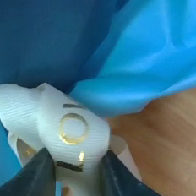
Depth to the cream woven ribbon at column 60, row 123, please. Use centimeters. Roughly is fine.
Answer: 13 centimeters.
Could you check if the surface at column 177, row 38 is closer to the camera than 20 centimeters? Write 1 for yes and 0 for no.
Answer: 1
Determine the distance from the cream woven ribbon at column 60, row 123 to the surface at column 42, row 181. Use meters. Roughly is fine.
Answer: 0.03 meters.
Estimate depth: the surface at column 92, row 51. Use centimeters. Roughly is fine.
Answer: 14 centimeters.
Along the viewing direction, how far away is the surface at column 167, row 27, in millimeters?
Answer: 144 millimeters.
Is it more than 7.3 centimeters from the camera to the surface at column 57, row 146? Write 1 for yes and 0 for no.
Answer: 1
